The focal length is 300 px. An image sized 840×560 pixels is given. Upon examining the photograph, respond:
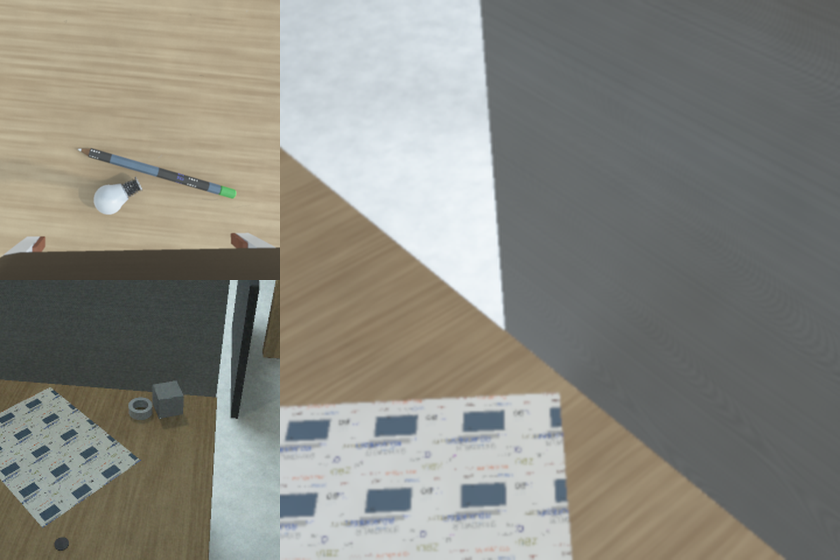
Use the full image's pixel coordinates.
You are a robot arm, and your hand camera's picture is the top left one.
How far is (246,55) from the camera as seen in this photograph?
231 millimetres

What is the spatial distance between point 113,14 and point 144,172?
0.399 ft

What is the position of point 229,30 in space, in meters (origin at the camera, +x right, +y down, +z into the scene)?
(0.067, -0.082, 0.230)

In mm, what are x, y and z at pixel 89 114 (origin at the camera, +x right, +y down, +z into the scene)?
(-39, -19, 226)

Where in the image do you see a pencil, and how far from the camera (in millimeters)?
[160,172], 221 millimeters

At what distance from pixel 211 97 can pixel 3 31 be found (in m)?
0.166

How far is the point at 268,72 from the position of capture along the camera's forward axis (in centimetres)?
23.1

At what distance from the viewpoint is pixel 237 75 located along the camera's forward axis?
0.230 meters

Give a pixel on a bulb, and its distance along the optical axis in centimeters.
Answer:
(114, 196), 20.8 centimeters

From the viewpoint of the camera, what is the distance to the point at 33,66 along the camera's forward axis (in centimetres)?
22.5

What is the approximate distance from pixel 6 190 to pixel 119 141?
9.3 cm

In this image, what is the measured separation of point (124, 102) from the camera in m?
0.227

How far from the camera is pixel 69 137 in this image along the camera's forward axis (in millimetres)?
226

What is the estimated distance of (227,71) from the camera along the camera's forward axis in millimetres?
230

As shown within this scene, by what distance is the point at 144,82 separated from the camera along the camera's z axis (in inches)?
8.97
